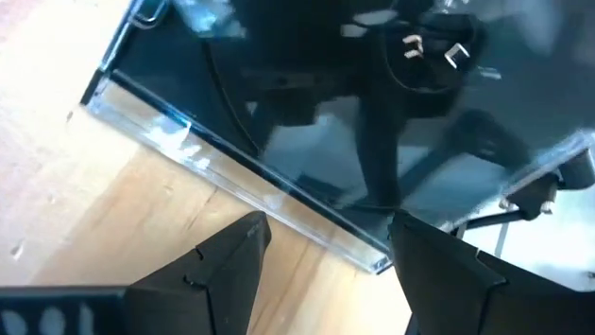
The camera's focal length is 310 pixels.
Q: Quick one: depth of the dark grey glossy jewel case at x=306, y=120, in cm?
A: 11.8 centimeters
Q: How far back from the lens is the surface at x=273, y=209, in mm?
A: 117 millimeters
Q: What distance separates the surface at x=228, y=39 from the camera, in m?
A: 0.104 meters
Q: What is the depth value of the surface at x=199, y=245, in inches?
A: 3.0 inches
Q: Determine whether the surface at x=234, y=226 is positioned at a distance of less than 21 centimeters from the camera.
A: yes
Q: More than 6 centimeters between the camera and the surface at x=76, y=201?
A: yes
